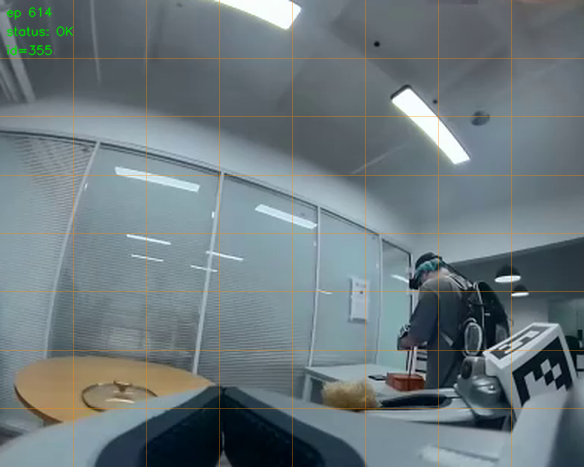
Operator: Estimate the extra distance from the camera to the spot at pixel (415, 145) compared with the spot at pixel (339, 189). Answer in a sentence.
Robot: Depth-wise, the spot at pixel (415, 145) exceeds the spot at pixel (339, 189) by 0.45 m.
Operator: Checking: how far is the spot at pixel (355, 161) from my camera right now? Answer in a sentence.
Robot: The spot at pixel (355, 161) has a depth from the camera of 3.33 m.
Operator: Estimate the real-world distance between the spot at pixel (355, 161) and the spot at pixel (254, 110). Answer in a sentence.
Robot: The spot at pixel (254, 110) lies at a distance from the spot at pixel (355, 161) of about 1.58 m.
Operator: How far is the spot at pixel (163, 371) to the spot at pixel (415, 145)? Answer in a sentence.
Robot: The distance separating the spot at pixel (163, 371) and the spot at pixel (415, 145) is roughly 4.16 m.
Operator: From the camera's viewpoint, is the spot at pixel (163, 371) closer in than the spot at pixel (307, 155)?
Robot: yes
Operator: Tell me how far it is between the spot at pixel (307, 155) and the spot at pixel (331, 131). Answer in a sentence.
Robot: The distance of the spot at pixel (307, 155) from the spot at pixel (331, 131) is about 0.70 m.
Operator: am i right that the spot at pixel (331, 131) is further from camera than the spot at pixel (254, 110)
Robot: yes
